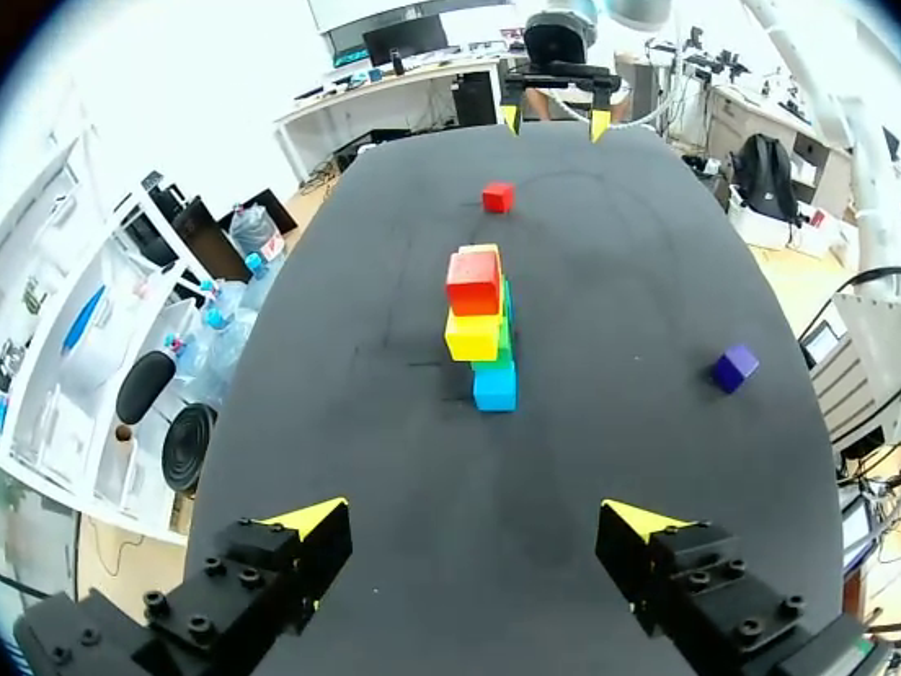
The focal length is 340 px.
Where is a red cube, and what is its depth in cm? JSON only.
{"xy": [474, 278], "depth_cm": 20.0}
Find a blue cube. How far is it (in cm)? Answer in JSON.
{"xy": [495, 389], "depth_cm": 26.1}
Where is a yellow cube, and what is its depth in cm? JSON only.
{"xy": [474, 335], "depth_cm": 21.5}
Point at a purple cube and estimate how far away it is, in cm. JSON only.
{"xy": [738, 363], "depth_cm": 23.2}
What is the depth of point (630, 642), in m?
0.172
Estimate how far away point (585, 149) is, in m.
0.505
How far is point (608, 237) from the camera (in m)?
0.371
